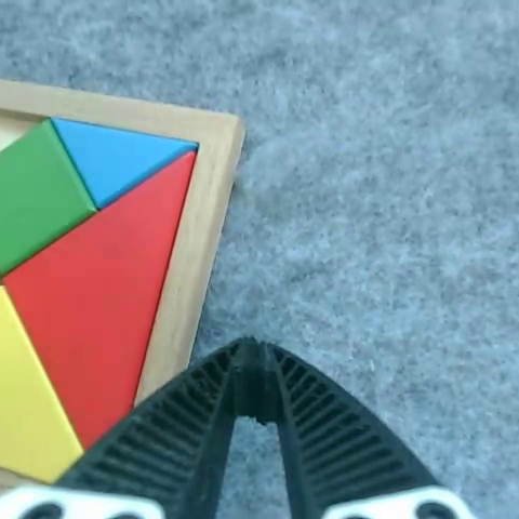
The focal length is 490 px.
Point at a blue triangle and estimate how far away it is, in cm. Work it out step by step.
Location: (114, 159)
Endpoints: (112, 201), (125, 131)
Span in pixels = sqrt((125 - 112)^2 + (201 - 131)^2) = 71 px
True span: about 2.1 cm
Depth = focal length * true span / span in pixels = 490 * 2.1 / 71 = 14.5 cm
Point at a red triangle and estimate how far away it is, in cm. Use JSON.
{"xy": [84, 294], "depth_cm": 13.6}
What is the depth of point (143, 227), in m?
0.14
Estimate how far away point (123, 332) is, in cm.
13.4
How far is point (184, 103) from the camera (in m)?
0.15
